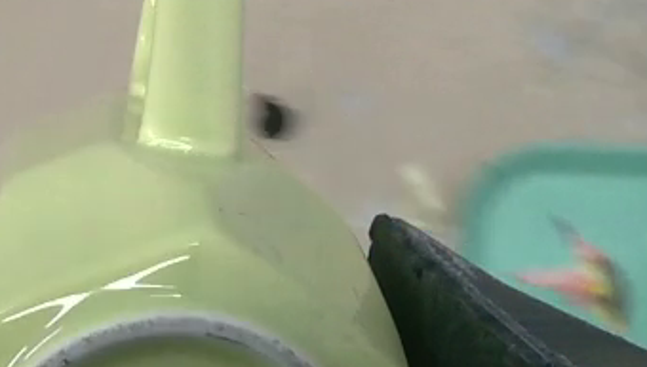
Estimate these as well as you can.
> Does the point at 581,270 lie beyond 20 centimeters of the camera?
yes
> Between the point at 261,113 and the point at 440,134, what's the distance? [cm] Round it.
10
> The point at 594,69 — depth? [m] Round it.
0.47
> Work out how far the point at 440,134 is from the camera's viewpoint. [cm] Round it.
47
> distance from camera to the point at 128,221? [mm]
101
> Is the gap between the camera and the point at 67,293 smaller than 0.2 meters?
yes
